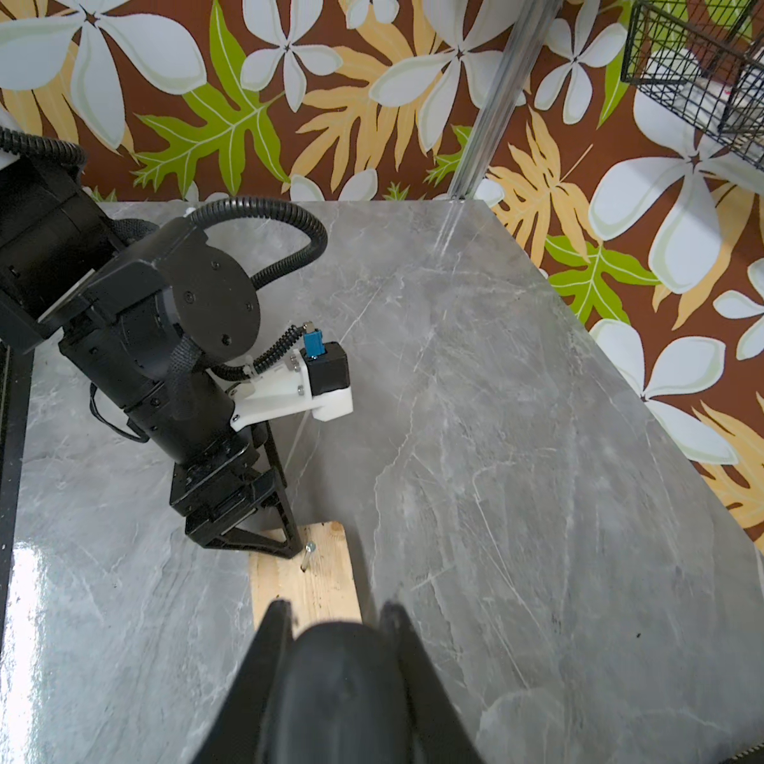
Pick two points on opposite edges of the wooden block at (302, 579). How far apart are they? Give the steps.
True size ≈ 7.7 cm
Edge pixels: (251, 590), (352, 570)
Size in pixels = √((352 - 251)² + (590 - 570)²) = 103 px
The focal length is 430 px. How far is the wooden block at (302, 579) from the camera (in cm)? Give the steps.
Distance from the camera = focal length · true size / size in pixels = 430 · 7.7 / 103 = 32.1 cm
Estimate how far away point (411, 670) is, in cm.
7.2
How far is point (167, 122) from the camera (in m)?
0.589
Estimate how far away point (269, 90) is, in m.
0.601
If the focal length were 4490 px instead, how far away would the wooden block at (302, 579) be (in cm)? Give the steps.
Distance from the camera = focal length · true size / size in pixels = 4490 · 7.7 / 103 = 335.7 cm
